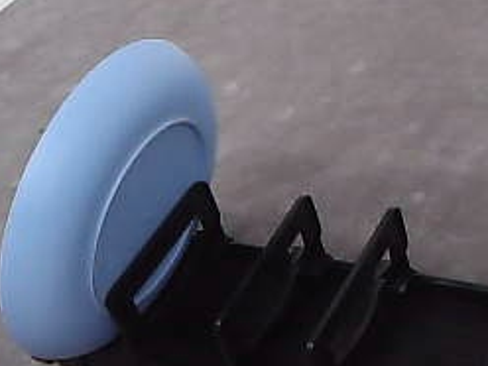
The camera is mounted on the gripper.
> Compute the depth of the black rack at pixel (380, 359) in camera coordinates. (in centimetres) Round it.
Roughly 50 centimetres.
> Longest visible extent of the blue plate at pixel (126, 142) in centimetres? Round it.
Roughly 19 centimetres.
> Need depth of the blue plate at pixel (126, 142) from the camera. (in centimetres) Round it.
Roughly 47 centimetres.
